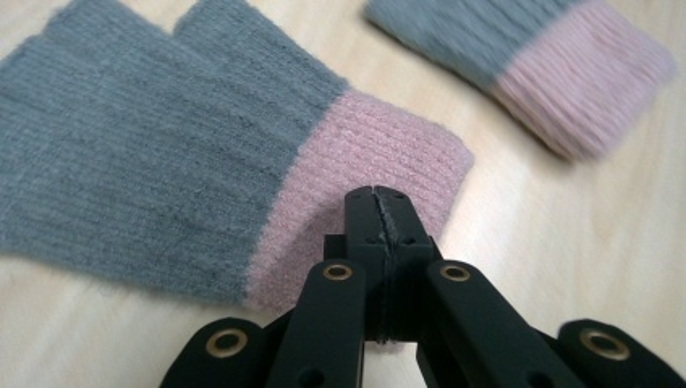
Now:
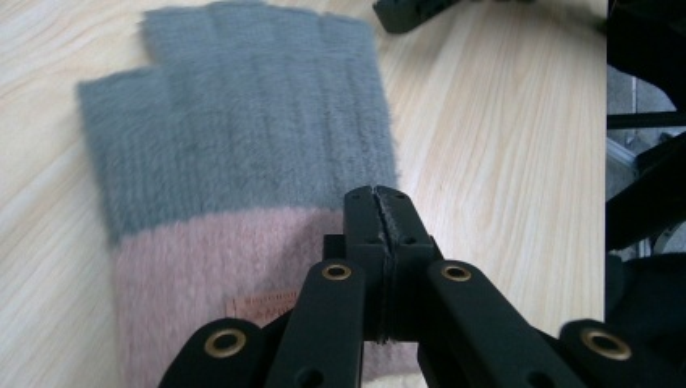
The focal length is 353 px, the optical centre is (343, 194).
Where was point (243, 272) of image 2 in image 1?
[405, 167]
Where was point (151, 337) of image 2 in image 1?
[337, 216]
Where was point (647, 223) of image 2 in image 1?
out of view
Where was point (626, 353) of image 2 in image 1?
on the gripper
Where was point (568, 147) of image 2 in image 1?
out of view
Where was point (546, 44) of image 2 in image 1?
out of view
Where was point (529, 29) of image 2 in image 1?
out of view
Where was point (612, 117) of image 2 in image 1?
out of view
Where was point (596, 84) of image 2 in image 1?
out of view
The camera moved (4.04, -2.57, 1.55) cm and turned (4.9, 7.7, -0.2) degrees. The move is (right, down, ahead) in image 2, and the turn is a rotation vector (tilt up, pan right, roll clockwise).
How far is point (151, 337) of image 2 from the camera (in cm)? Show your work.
Match in image 1: (337, 216)
Lens distortion: small
Without the rotation = (337, 216) rotated by (-4.9, -7.7, 0.2) degrees = (289, 247)
Parallax in x = 289 - 151 = 138 px
Pixels from centre = 289 - 343 = -54 px
Depth = (focal length · move right - pixels from centre · move ahead) / parallax = (353 · 4.04 - (-54) · 1.55) / 138 = (1426.12 - (-83.7)) / 138 = 1509.82 / 138 = 10.9 cm
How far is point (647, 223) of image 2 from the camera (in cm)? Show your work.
Match in image 1: out of view, so can't triangulate
Estimated depth ≈ 38.9 cm
